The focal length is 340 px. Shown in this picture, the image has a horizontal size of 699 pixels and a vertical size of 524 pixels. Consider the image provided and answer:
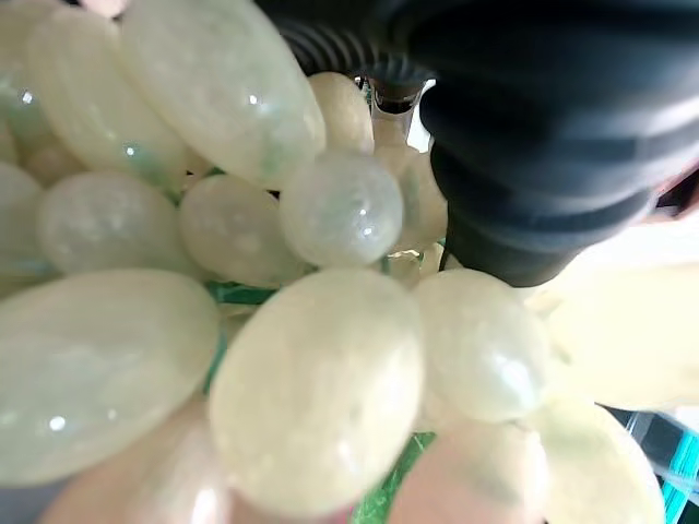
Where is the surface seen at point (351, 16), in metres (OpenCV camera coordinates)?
(-0.001, -0.042, 0.055)

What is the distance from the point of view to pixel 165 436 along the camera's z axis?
0.062 m

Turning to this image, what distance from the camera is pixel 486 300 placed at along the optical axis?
7.0 cm

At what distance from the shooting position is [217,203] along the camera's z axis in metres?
0.073

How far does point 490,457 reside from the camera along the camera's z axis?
67 mm

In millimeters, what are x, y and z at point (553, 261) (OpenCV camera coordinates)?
(37, -4, 64)

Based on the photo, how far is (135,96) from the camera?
0.066 m

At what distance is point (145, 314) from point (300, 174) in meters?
0.038

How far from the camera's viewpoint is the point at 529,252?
0.062 meters

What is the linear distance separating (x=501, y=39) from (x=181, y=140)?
6.1 cm

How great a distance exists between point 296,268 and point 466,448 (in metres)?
0.053

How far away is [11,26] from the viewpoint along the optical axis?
0.207ft

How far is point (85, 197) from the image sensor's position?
2.64 inches

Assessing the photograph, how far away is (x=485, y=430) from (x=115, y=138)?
9.5 centimetres

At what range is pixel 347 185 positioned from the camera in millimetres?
67

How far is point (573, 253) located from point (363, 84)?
69 mm

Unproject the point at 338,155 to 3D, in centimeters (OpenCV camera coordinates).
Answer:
(-0.4, -2.5, 6.9)

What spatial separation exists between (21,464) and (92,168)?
5.6cm
